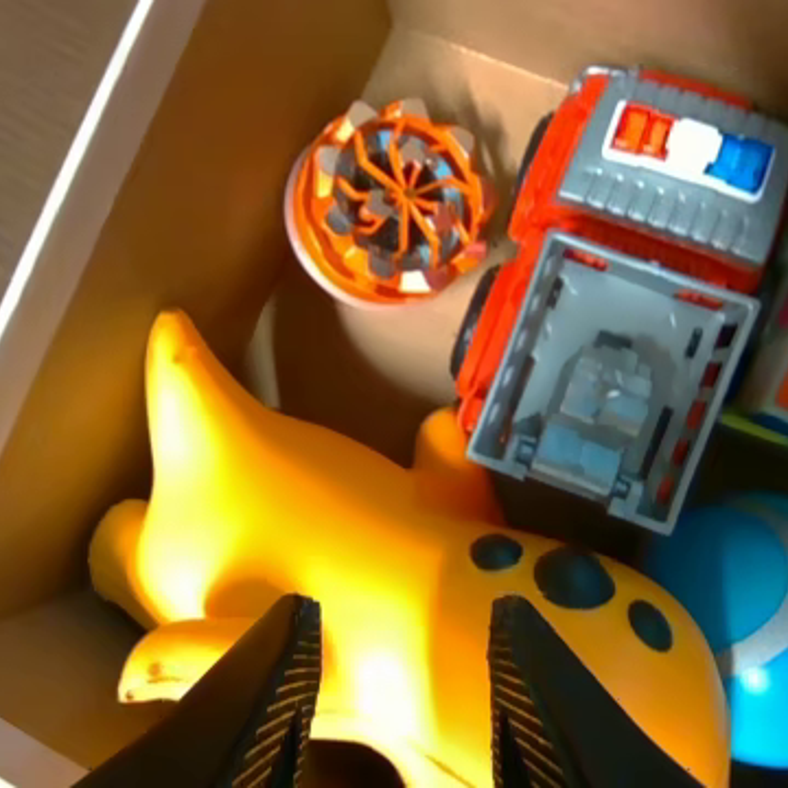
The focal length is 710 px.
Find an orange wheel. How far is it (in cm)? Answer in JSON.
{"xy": [390, 202], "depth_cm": 17.7}
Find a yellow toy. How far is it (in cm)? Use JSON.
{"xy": [342, 526], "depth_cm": 13.9}
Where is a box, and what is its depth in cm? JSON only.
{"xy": [66, 395], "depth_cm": 13.7}
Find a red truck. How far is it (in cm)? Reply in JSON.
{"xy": [627, 329], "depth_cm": 13.1}
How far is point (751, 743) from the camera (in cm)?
14.3
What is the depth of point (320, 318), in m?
0.21
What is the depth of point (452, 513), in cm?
14.7
